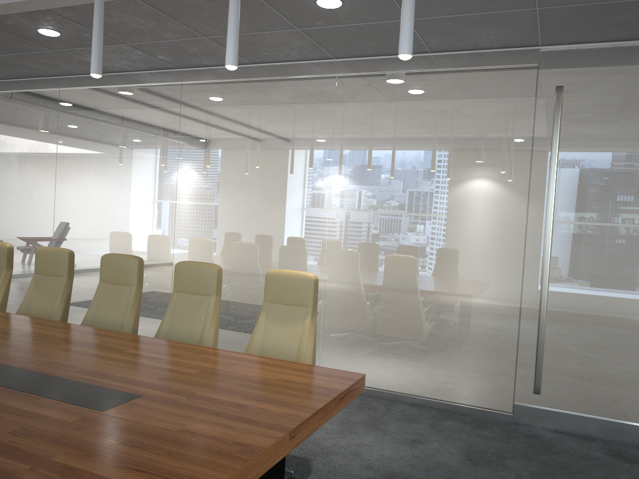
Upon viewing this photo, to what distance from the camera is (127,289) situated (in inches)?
186

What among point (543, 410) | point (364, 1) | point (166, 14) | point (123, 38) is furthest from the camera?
point (123, 38)

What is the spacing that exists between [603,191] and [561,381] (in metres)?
1.76

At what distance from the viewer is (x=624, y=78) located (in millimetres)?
4845

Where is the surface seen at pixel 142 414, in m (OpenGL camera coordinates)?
(-0.79, -0.78, -2.47)

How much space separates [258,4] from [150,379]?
3.05m

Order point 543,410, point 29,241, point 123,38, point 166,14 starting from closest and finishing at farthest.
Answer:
point 166,14, point 543,410, point 123,38, point 29,241

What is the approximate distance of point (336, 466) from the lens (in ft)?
13.4

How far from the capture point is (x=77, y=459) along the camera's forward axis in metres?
1.99

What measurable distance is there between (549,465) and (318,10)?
159 inches

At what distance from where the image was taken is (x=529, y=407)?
516 centimetres

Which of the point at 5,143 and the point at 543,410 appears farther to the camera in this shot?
the point at 5,143

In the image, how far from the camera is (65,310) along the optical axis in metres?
4.97

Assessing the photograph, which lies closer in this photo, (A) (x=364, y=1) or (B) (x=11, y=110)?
(A) (x=364, y=1)

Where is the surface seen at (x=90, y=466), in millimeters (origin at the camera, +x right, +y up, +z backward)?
(-807, -798, -1947)

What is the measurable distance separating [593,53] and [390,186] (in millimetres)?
2169

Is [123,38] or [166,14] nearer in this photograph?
[166,14]

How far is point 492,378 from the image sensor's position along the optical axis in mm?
5274

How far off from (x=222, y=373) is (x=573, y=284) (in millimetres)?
3434

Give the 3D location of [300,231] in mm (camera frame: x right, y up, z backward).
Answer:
(-208, 92, -6051)

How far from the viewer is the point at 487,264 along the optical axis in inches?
208

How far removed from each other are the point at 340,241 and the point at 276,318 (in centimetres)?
183

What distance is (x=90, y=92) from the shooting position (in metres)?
7.21
